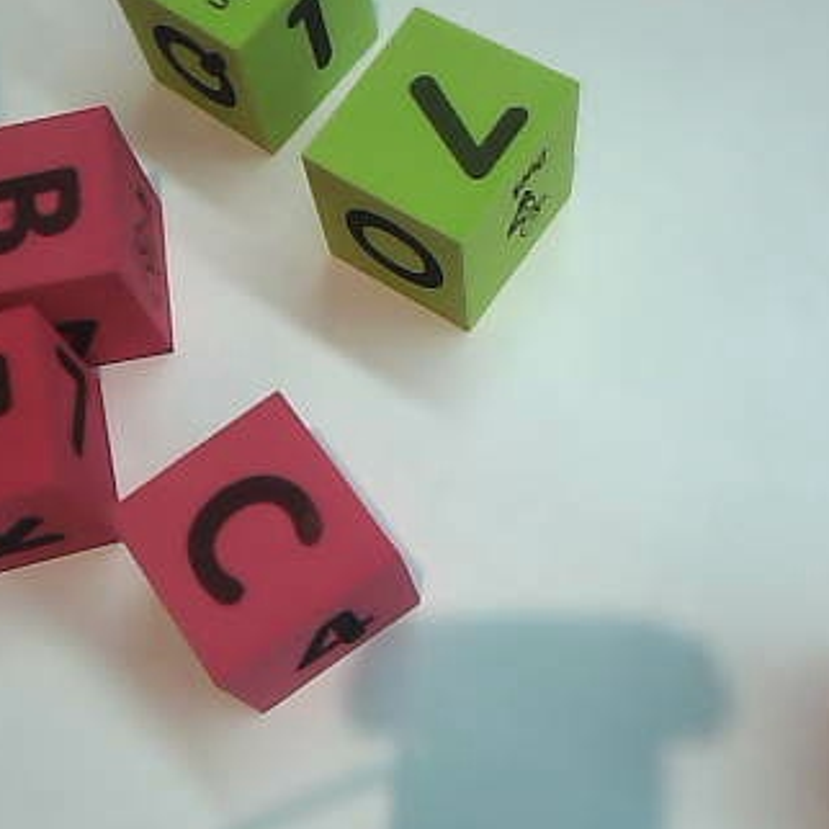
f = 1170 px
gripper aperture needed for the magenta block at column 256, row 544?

0.049 m

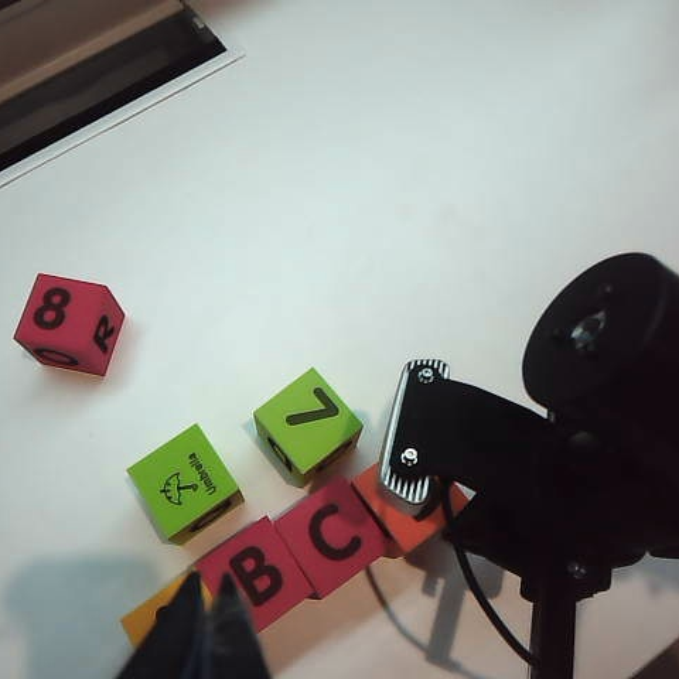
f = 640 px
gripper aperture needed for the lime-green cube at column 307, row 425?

0.054 m

